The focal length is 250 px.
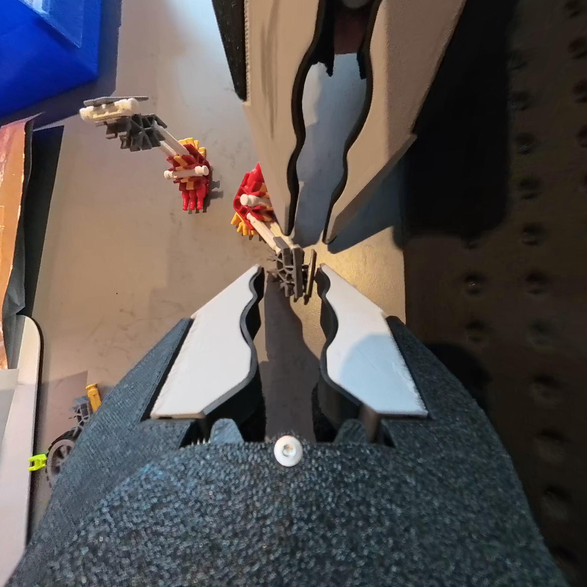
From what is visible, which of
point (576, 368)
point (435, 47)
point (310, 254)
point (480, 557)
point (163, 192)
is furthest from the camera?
point (163, 192)

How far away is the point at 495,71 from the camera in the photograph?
0.12m

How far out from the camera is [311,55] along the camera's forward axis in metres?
0.09

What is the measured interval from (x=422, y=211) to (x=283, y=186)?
7.1 cm

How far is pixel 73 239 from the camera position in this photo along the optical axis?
0.22 metres

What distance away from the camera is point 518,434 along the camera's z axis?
103 mm

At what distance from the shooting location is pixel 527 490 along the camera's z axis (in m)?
0.10

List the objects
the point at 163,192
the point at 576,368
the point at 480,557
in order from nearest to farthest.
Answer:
the point at 480,557 < the point at 576,368 < the point at 163,192

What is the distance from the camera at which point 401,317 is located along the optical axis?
139 millimetres

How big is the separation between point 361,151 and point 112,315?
0.698ft

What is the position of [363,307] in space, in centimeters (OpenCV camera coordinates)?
(2.8, 0.6, 9.9)

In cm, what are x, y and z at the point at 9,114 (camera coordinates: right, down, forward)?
(-30.7, -19.3, 26.6)

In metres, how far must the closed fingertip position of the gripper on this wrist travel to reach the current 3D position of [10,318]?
0.27

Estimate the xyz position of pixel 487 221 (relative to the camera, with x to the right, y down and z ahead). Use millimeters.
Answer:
(90, -33, 114)

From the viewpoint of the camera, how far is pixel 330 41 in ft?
0.33

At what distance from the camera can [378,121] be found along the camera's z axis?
93mm

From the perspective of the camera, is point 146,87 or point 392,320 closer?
point 392,320

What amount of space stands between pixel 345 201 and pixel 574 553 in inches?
6.57

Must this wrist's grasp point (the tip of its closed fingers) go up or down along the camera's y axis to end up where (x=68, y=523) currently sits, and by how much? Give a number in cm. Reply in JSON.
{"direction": "down", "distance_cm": 5.7}

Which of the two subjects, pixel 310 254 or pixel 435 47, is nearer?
pixel 435 47

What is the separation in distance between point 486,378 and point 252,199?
0.478 feet

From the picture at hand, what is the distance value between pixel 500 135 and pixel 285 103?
0.337ft

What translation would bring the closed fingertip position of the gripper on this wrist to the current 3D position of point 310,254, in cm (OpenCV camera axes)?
(1.1, -0.9, 0.6)

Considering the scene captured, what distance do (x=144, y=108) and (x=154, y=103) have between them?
0.44 inches

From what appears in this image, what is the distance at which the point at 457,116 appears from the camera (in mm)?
123

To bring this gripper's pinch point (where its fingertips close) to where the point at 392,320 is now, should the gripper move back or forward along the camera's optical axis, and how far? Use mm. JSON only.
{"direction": "back", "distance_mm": 60}

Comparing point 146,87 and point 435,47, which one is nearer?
point 435,47
